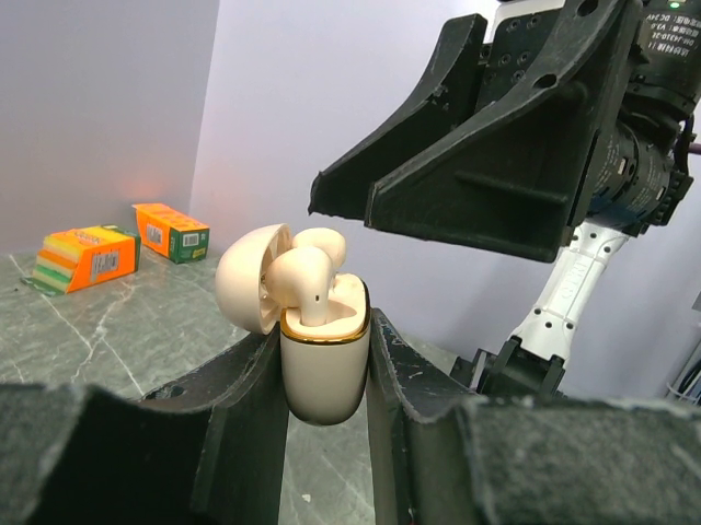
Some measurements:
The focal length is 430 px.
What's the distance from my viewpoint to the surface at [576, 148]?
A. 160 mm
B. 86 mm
A
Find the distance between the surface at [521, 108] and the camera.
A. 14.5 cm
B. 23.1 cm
A
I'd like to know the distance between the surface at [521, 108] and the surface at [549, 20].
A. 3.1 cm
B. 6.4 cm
B
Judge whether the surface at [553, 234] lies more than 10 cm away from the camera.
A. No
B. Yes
B
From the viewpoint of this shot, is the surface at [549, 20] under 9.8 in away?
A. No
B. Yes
B
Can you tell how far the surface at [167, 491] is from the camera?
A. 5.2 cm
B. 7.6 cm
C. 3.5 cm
A
